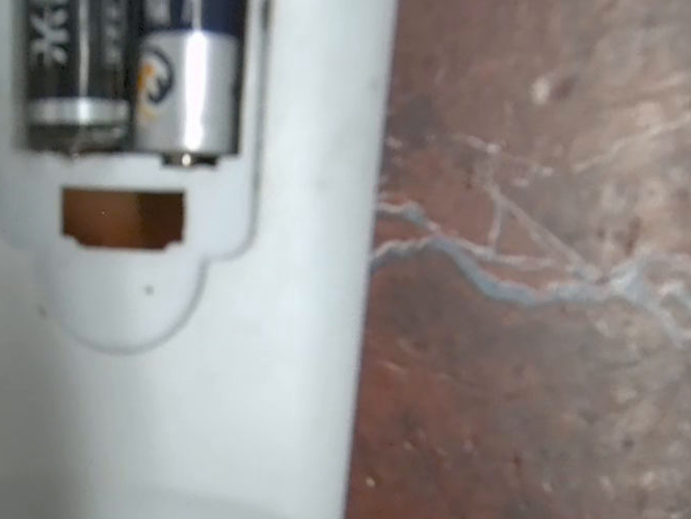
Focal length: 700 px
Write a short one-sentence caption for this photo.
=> Two batteries sit in the open compartment of a white device on a veined brown surface.
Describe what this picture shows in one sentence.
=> A white plastic device, probably a remote control, has its battery compartment open with two batteries inside, next to a reddish-brown surface with pale grey veins.
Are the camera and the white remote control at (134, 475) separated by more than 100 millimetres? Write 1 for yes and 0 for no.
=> 0
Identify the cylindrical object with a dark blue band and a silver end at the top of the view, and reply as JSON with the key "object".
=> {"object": "battery"}
